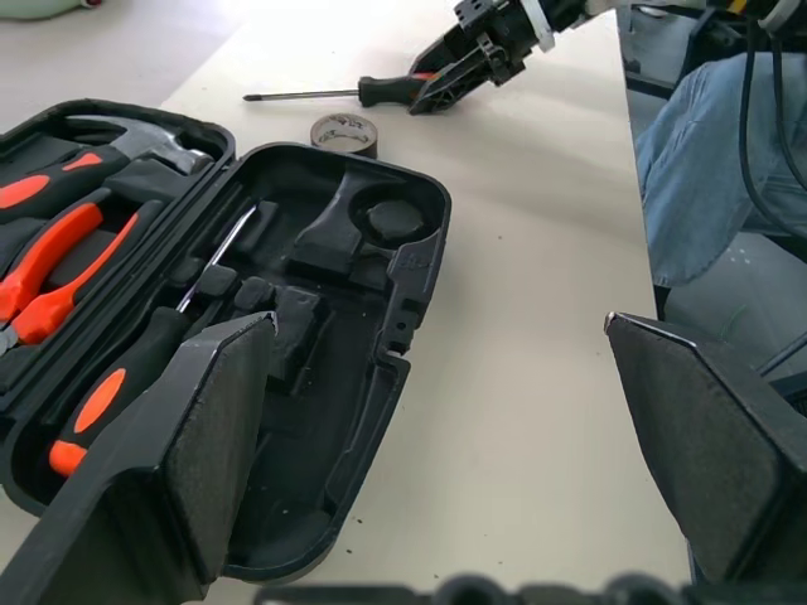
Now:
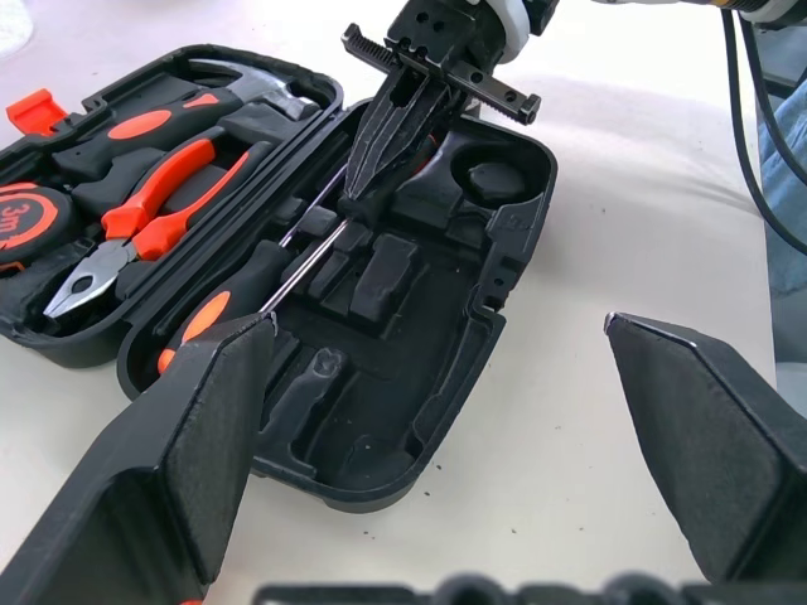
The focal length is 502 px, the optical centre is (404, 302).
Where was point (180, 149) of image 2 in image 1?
[63, 216]
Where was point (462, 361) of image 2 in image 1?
[371, 411]
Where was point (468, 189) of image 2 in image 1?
[368, 231]
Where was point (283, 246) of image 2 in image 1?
[180, 311]
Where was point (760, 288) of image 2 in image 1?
[647, 298]
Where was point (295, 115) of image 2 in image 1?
[187, 169]
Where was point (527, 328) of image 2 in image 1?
[437, 364]
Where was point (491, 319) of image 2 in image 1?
[395, 366]
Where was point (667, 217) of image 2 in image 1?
[560, 238]
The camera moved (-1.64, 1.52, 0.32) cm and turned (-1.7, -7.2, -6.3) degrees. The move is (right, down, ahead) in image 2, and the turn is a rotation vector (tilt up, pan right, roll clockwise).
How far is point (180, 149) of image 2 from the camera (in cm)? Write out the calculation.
Match in image 1: (63, 216)
Lens distortion: small
Corrected for the turn = (63, 216) rotated by (1.7, 7.2, 6.3) degrees = (158, 176)
Disparity in y = 176 - 149 = 27 px
Pixels from centre = 176 - 302 = -126 px
Depth = (focal length * move down - pixels from centre * move ahead) / disparity = (502 * 1.52 - (-126) * 0.32) / 27 = (763.04 - (-40.32)) / 27 = 803.36 / 27 = 29.8 cm
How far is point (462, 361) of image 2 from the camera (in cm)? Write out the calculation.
Match in image 1: (371, 411)
Lens distortion: small
Corrected for the turn = (371, 411) rotated by (1.7, 7.2, 6.3) degrees = (423, 395)
Disparity in x = 423 - 462 = -39 px
Pixels from centre = 423 - 404 = 19 px
Depth = (focal length * move right - pixels from centre * move ahead) / disparity = (502 * (-1.64) - 19 * 0.32) / (-39) = (-823.28 - 6.08) / (-39) = -829.36 / (-39) = 21.3 cm
